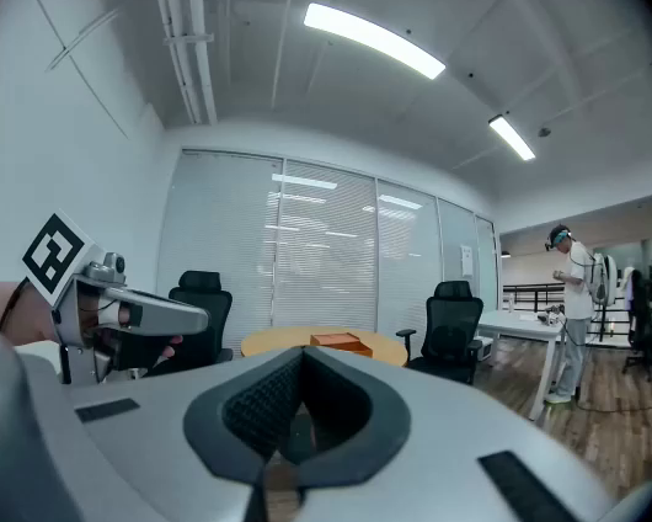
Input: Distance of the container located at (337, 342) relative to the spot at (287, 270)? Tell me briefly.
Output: roughly 3.1 feet
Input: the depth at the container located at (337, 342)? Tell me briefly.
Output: Roughly 3.1 feet from the viewpoint.
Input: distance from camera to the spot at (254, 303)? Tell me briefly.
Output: About 5.2 feet from the camera.
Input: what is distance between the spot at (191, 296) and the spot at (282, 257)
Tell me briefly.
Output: Best guess: 2.8 feet.
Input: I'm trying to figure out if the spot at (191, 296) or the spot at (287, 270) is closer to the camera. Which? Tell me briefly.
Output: The spot at (191, 296) is closest.
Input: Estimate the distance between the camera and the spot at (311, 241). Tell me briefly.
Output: Estimated at 5.9 feet.
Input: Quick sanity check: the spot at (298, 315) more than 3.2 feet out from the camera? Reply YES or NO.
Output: YES
